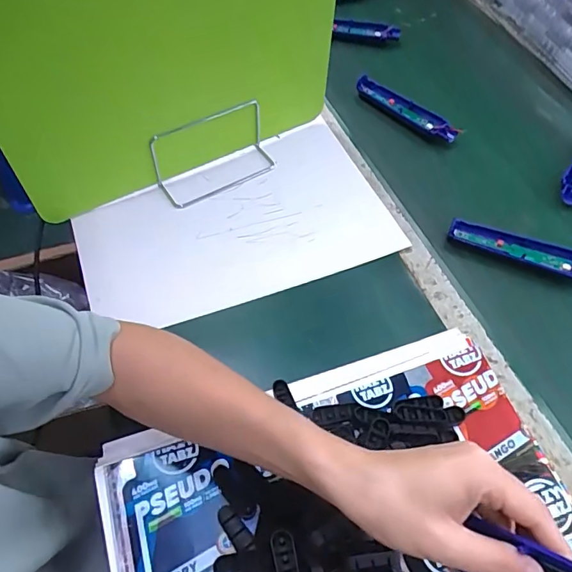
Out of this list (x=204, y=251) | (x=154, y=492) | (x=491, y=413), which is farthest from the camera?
(x=204, y=251)

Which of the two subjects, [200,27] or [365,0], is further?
[365,0]

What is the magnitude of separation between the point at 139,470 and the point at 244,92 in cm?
41.4

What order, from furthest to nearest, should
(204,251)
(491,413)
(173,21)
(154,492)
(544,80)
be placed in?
1. (544,80)
2. (204,251)
3. (491,413)
4. (154,492)
5. (173,21)

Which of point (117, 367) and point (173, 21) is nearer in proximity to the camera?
point (173, 21)

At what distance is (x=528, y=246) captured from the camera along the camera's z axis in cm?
57.5

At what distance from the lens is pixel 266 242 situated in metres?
0.579

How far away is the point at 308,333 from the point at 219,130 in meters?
0.293

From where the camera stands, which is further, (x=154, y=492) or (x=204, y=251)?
(x=204, y=251)

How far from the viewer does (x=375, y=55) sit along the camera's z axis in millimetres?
863

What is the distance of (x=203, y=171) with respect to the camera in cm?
63.8

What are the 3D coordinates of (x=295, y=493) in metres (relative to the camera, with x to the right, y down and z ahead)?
(0.008, 0.173, 0.401)

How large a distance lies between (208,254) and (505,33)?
74.0 cm

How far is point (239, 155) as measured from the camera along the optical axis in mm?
652

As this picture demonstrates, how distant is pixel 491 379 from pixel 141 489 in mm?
337

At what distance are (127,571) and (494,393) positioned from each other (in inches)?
13.99

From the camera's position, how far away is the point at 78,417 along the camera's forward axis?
0.771 meters

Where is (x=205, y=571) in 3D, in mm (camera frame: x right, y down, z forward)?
(-63, 224, 377)

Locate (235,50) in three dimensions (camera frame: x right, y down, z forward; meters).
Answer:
(-0.046, -0.215, 0.439)

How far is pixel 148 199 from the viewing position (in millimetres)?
621

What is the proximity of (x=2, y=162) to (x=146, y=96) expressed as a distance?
1411 mm

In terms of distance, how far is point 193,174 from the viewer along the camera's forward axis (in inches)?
25.10

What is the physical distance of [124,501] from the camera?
401 millimetres
